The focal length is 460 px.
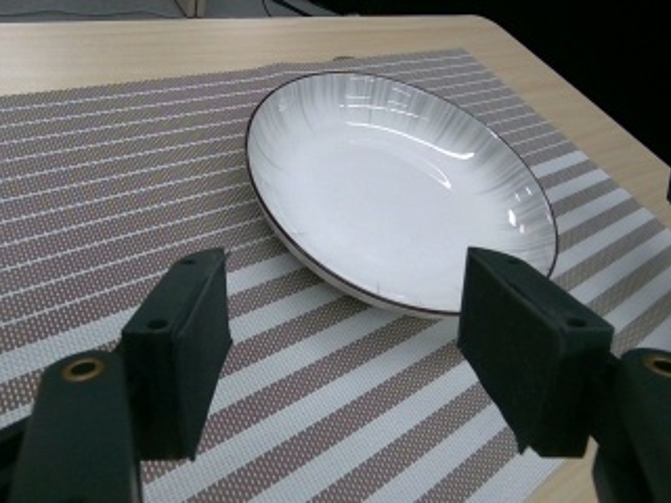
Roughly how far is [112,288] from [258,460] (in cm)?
9.7

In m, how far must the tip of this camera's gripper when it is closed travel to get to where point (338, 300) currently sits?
0.117

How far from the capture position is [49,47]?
0.909ft

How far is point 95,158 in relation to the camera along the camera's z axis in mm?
236

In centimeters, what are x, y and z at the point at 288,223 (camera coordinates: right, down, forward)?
(-2.5, -1.5, 23.5)

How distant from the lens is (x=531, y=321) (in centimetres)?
7.8

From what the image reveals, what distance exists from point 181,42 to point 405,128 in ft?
0.568

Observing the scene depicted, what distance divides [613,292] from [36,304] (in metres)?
0.325

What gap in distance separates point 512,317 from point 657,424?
3.0cm

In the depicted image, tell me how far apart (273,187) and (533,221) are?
0.152 m

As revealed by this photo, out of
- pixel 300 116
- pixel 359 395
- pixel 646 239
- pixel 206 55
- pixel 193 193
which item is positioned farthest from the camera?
pixel 646 239

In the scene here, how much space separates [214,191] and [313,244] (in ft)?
0.206

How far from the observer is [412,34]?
44.6 centimetres

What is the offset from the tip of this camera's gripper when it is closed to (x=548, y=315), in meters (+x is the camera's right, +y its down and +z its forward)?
(0.031, 0.003, -0.039)

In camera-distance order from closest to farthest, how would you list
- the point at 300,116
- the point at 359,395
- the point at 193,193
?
the point at 359,395 < the point at 193,193 < the point at 300,116

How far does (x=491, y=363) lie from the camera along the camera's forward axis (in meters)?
0.091

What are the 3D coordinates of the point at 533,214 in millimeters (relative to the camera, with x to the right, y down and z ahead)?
(117, -22, 274)

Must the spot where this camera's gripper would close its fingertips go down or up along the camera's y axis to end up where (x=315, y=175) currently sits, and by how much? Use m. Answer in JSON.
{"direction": "up", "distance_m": 0.053}

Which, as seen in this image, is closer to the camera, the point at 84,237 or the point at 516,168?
the point at 84,237

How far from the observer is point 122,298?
0.194 meters

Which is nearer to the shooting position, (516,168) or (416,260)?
(416,260)

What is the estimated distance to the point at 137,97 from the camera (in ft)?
0.899

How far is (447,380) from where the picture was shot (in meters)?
0.221

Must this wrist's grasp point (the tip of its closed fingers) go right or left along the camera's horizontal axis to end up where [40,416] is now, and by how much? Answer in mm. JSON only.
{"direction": "left", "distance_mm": 41}

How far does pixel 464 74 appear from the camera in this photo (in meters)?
0.426

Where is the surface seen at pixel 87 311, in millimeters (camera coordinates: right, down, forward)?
(-105, 25, 186)
